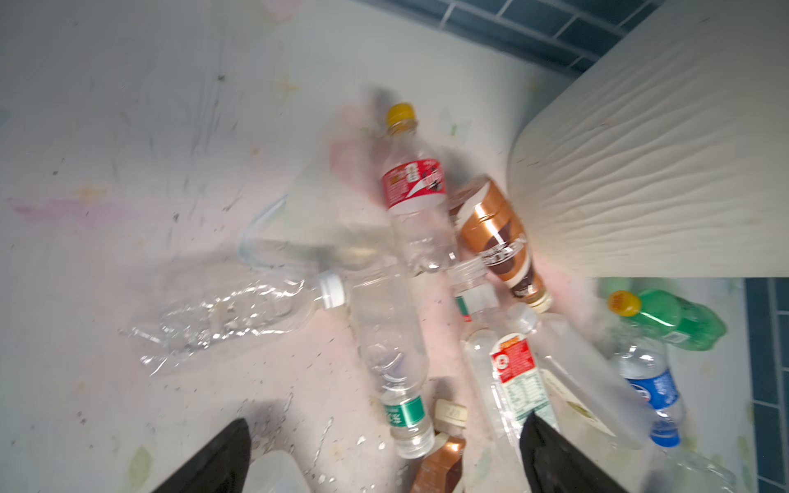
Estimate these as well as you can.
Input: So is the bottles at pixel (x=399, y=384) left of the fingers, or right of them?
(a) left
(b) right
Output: (b)
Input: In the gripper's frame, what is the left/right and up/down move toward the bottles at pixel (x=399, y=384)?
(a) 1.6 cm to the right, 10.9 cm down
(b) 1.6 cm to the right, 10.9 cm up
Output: (a)
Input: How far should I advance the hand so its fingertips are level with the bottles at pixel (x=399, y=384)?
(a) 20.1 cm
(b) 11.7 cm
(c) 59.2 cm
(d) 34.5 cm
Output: (b)
